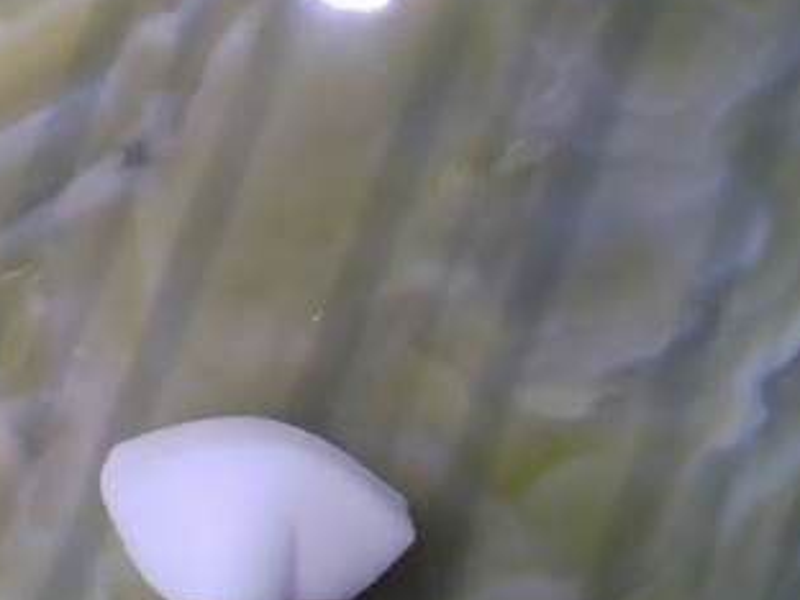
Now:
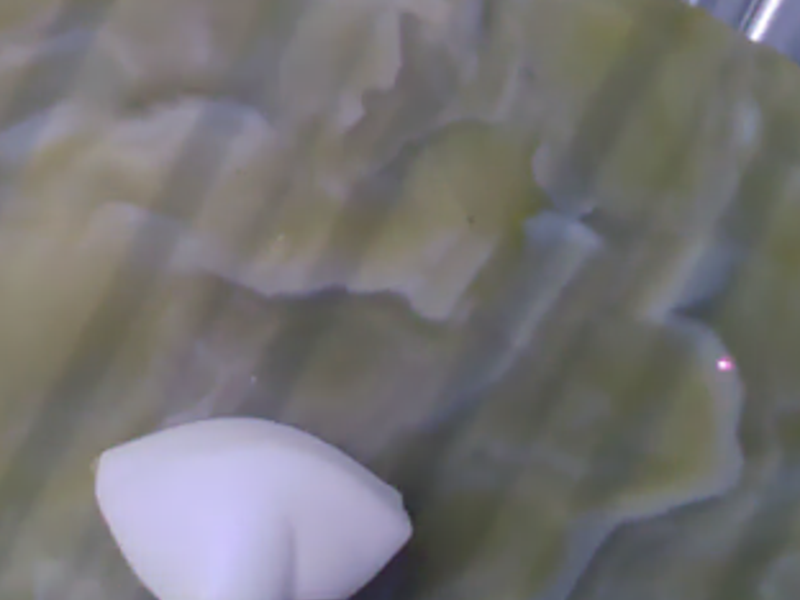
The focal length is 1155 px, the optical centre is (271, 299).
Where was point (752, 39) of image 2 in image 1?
out of view
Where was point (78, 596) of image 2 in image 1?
[464, 290]
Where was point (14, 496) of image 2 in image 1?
[389, 204]
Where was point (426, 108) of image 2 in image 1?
out of view
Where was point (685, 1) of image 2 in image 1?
out of view
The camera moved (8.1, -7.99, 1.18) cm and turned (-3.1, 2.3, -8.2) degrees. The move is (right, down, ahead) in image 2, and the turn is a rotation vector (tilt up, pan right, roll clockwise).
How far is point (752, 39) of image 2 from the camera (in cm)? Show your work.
In image 1: out of view, so can't triangulate
Estimated depth: about 27.9 cm
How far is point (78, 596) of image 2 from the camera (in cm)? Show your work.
In image 1: (464, 290)
Lens distortion: small
Without the rotation = (464, 290) rotated by (3.1, -2.3, 8.2) degrees = (421, 252)
Disparity in y = 252 - 596 = -344 px
Pixels from centre = 252 - 299 = -47 px
Depth = (focal length * move down - pixels from centre * move ahead) / disparity = (1155 * (-7.99) - (-47) * 1.18) / (-344) = (-9228.45 - (-55.46)) / (-344) = -9172.99 / (-344) = 26.7 cm
